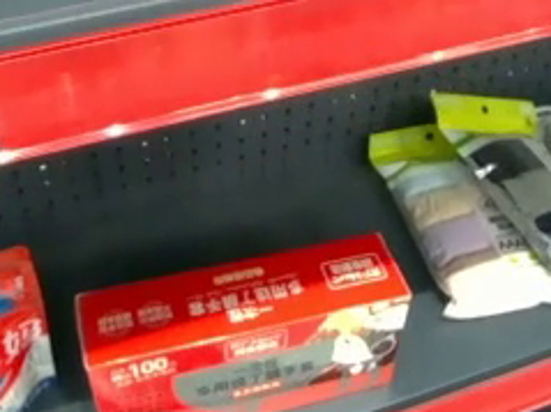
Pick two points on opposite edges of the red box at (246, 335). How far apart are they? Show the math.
Physical span ~ 23.1 cm
Edge pixels: (87, 375), (409, 295)
Apparent span = sqrt((409 - 87)**2 + (375 - 295)**2) = 332 px
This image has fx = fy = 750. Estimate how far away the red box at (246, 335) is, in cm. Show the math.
Depth = focal length * physical span / apparent span = 750 * 23.1 / 332 = 52.2 cm
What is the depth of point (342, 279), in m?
0.548
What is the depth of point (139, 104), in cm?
28.4
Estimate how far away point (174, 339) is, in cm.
51.3
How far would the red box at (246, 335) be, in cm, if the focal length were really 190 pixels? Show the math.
Depth = focal length * physical span / apparent span = 190 * 23.1 / 332 = 13.2 cm
